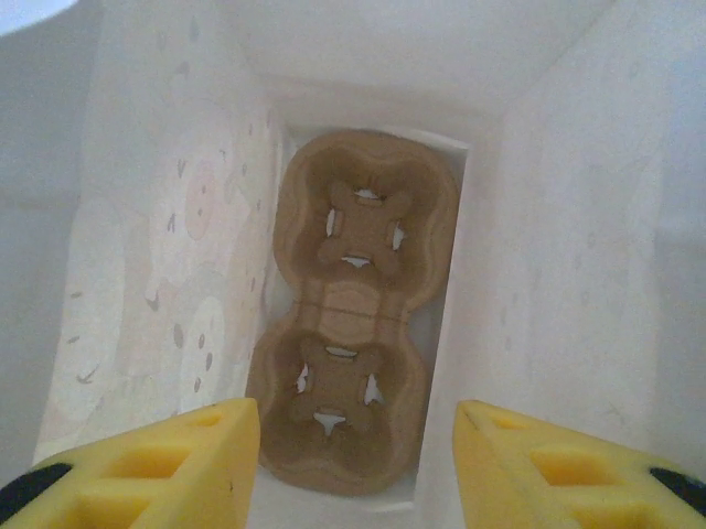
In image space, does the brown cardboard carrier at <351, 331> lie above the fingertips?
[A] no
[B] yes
[B] yes
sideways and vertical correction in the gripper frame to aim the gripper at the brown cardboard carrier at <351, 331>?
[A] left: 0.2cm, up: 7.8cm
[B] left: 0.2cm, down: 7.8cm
[B] left: 0.2cm, down: 7.8cm
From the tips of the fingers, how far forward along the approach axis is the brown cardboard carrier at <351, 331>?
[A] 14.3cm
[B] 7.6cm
[A] 14.3cm
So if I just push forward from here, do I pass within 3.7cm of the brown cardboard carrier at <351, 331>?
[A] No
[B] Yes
[A] No
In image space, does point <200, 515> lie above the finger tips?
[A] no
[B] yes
[A] no
